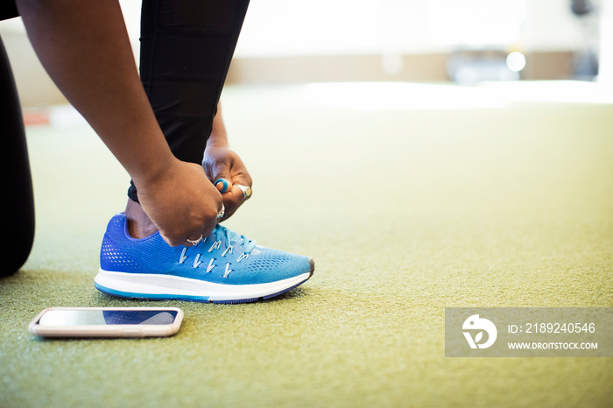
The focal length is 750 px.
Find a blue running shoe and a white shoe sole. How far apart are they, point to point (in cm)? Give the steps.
Blue running shoe: pixel (195, 267), depth ≈ 88.3 cm
White shoe sole: pixel (188, 288), depth ≈ 88.8 cm
Gap across the image ≈ 2.7 cm
Depth gap = 88.8 - 88.3 = 0.5 cm
Total distance = √(gap across the image² + depth gap²) = √(2.7² + 0.5²) = 2.7 cm
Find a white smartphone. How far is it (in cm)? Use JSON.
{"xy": [107, 321], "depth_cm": 80.4}
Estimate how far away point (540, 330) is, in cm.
78.3
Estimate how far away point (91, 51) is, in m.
0.70
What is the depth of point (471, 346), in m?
0.76
